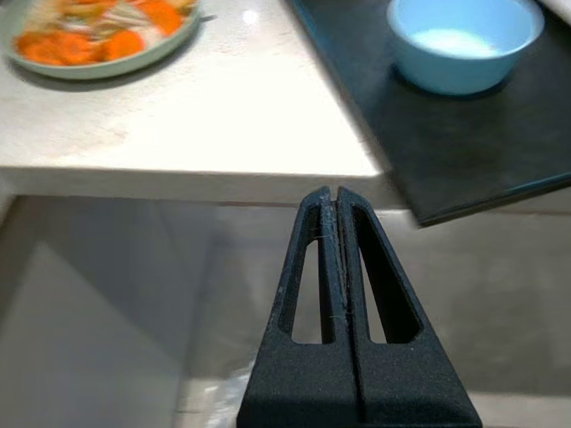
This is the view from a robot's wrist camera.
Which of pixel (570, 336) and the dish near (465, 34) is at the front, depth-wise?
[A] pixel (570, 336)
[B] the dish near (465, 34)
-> [B]
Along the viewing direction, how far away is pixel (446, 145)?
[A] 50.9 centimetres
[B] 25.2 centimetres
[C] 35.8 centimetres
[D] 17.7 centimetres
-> [C]
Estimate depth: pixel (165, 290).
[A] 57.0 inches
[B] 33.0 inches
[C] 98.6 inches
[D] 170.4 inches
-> [B]
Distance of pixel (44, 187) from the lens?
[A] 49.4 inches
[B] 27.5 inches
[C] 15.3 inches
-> [C]
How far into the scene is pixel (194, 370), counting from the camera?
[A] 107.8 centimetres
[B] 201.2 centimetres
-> [A]
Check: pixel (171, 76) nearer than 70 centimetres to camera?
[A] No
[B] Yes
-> [B]
